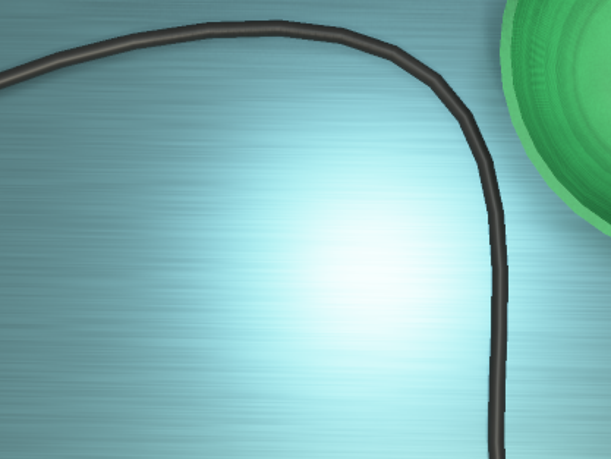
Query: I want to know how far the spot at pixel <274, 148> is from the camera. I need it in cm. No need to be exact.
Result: 31 cm
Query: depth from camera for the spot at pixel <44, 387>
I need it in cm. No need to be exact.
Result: 31 cm
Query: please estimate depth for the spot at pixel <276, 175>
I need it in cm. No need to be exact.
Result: 31 cm
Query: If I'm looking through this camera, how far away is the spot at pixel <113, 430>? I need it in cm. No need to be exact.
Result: 31 cm
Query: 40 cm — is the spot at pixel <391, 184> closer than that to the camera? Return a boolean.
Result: True
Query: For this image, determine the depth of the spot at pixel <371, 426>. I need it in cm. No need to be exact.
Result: 30 cm
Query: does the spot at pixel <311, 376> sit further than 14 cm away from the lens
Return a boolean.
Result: True
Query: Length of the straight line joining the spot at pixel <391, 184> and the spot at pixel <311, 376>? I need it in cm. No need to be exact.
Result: 6 cm
